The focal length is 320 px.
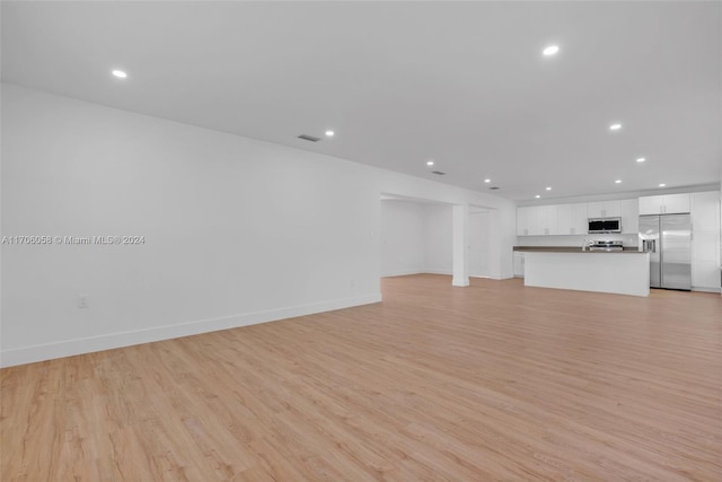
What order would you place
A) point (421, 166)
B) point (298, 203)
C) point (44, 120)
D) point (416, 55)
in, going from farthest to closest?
point (421, 166), point (298, 203), point (44, 120), point (416, 55)

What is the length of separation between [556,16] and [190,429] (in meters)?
3.57

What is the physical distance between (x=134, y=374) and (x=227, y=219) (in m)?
2.20

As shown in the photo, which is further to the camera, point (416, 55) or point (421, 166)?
point (421, 166)

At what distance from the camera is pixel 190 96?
337 centimetres

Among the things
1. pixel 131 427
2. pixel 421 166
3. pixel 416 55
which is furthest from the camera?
pixel 421 166

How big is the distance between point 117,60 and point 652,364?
5.54 m

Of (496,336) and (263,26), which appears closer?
(263,26)

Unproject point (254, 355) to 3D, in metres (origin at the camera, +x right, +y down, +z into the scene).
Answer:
(-1.12, 1.20, 3.39)

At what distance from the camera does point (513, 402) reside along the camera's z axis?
2.35 meters

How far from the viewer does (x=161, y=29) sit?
2303 millimetres

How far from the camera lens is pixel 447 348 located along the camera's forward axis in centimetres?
359

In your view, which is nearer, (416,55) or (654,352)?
(416,55)

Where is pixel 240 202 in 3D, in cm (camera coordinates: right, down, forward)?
(-172, -55, 462)

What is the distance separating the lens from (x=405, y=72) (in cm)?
285

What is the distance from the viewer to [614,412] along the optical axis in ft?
7.25

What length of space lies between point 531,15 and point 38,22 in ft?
11.1

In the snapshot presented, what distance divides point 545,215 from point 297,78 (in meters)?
9.87

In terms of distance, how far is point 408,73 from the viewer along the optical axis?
287cm

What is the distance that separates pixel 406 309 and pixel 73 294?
4512 mm

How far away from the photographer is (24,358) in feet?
10.3

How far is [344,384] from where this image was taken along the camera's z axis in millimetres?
2686

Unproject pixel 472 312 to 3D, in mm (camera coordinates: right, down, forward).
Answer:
(1883, 1204, 5461)
